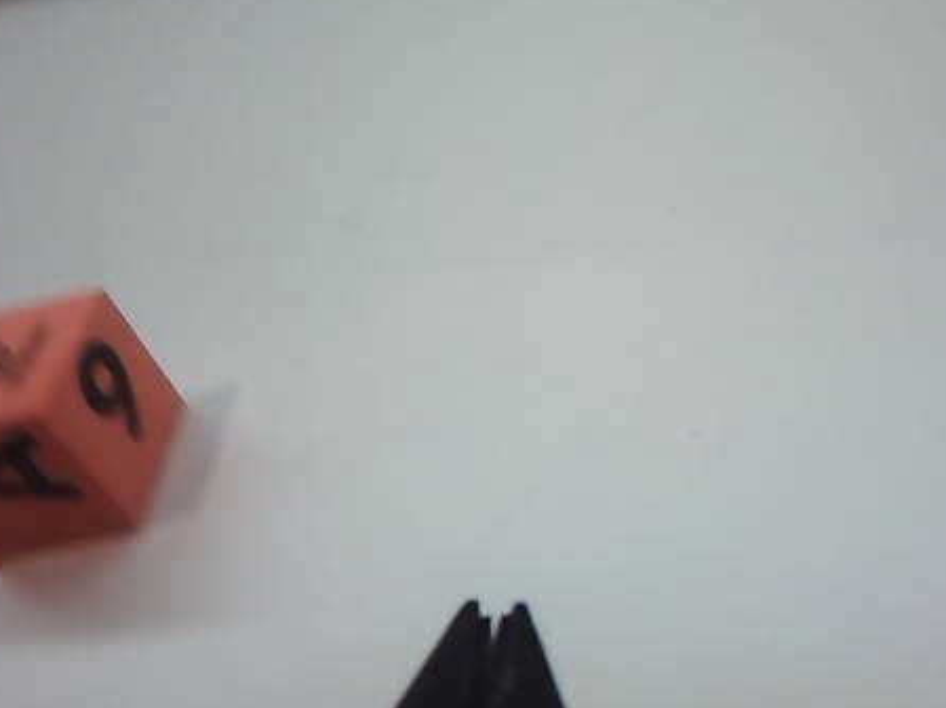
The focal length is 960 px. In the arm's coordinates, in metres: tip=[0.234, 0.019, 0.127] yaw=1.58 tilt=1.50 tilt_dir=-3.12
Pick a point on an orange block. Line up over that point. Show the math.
Orange block: at (43, 422)
Going straight down, the gripper lands: below the picture
Offset right in the picture ~ -0.152 m
Offset up in the picture ~ 0.120 m
Picture right, in the arm's axes = (cos(yaw), sin(yaw)) = (cos(1.58), sin(1.58)) = (-0.009, 1.000)
Picture up, in the arm's axes = (-sin(yaw), cos(yaw)) = (-1.000, -0.009)
Move = offset right * picture right + offset up * picture up = -0.152 * (-0.009, 1.000) + 0.120 * (-1.000, -0.009) = (-0.119, -0.153) m
Goal = tip + move = (0.234, 0.019) + (-0.119, -0.153) = (0.115, -0.134) m
Length of the move = sqrt((-0.119)**2 + (-0.153)**2) = 0.194 m
Lined up before the move (within 0.02 m)? 0.194 >= 0.02, so no
